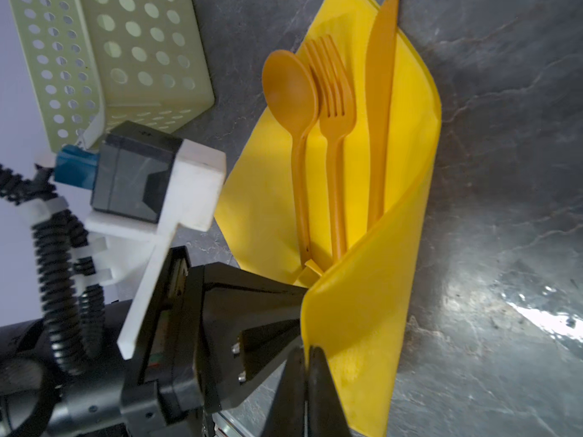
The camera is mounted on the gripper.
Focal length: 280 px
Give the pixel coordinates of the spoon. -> (290, 86)
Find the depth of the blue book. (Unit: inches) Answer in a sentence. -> I can't find the blue book in this picture.
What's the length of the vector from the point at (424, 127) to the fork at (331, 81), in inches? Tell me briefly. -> About 2.2 inches apart.
